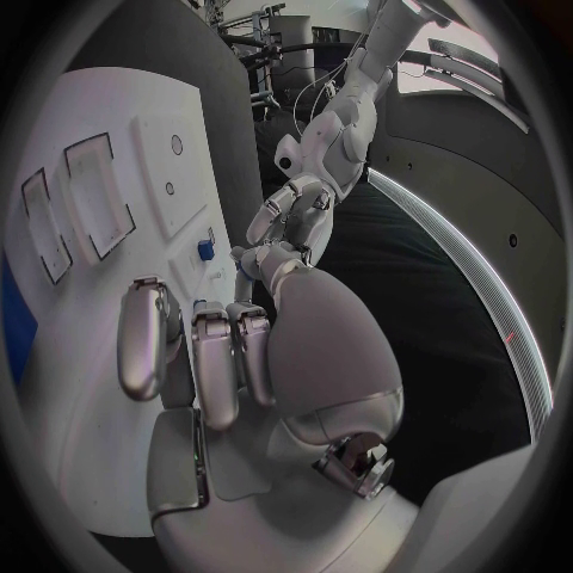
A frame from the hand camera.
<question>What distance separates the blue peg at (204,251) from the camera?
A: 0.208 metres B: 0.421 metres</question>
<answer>A: 0.208 metres</answer>
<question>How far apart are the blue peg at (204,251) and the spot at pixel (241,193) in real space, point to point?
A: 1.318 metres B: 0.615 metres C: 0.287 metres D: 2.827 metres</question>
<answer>C: 0.287 metres</answer>
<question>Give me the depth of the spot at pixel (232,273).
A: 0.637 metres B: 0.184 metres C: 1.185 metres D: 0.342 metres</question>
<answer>D: 0.342 metres</answer>
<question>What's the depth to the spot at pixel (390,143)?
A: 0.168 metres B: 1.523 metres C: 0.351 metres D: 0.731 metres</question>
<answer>B: 1.523 metres</answer>
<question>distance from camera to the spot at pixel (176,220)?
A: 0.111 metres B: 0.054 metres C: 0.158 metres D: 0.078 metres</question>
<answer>C: 0.158 metres</answer>
